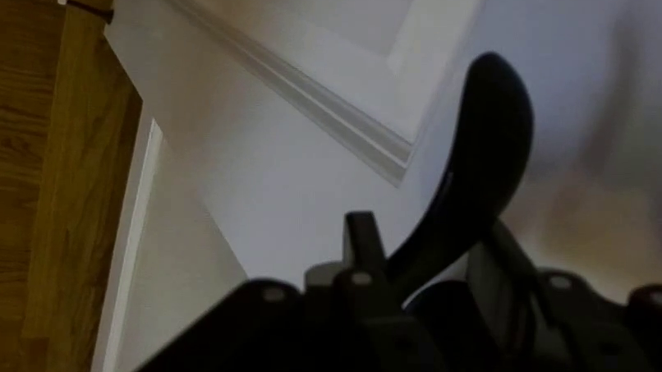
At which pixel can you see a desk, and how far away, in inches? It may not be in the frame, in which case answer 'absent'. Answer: absent
how much farther is the small black curved lever handle at (488, 122) compared to the point at (211, 312)
[inches] Just the number. It may not be in the frame, in which case answer 'absent'. Answer: 1.8
